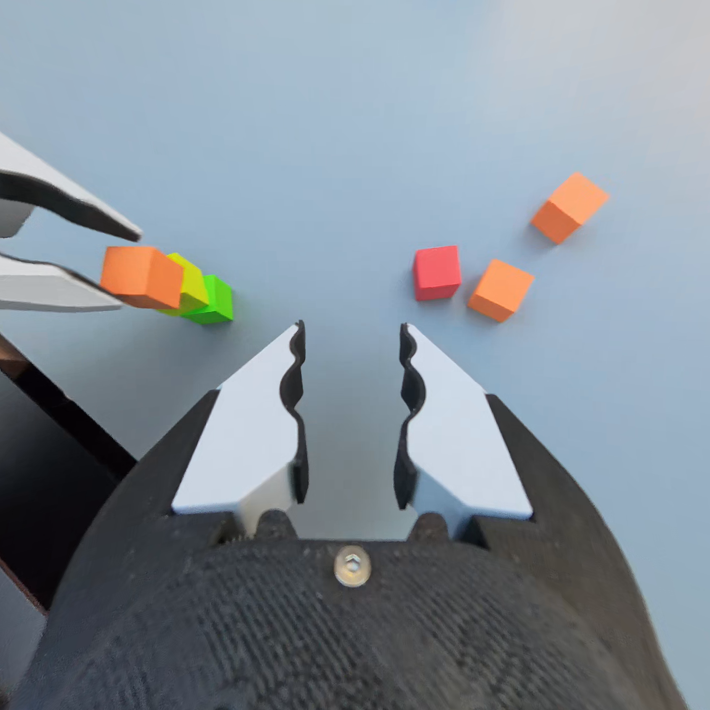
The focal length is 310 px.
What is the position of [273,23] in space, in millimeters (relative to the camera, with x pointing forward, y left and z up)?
(253, 68, 276)

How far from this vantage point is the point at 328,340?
0.710ft

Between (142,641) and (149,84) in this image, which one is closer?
(142,641)

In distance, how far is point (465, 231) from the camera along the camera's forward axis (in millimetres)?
217

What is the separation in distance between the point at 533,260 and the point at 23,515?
0.402 m

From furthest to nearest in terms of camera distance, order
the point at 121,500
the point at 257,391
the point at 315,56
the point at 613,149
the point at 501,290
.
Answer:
the point at 315,56, the point at 613,149, the point at 501,290, the point at 257,391, the point at 121,500

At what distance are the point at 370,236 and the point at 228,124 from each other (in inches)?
5.98

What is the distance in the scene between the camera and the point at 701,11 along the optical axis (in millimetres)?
219

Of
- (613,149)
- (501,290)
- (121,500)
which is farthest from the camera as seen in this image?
(613,149)

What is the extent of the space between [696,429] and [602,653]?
0.739 ft

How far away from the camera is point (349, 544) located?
53 millimetres

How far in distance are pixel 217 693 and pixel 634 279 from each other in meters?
0.274

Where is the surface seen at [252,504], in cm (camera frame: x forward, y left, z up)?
(6.4, 2.1, -3.1)

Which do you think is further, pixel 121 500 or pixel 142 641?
pixel 121 500

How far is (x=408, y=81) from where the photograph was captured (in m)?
0.235

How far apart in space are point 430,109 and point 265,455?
27.4 centimetres

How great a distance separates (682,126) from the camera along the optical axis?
0.690 ft

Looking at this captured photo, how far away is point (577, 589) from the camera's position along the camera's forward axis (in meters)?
0.051

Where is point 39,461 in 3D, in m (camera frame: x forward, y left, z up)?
(0.225, 0.230, -0.077)

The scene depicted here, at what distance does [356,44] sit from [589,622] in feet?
1.154

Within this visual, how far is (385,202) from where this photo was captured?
22.5cm

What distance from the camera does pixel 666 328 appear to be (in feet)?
0.642
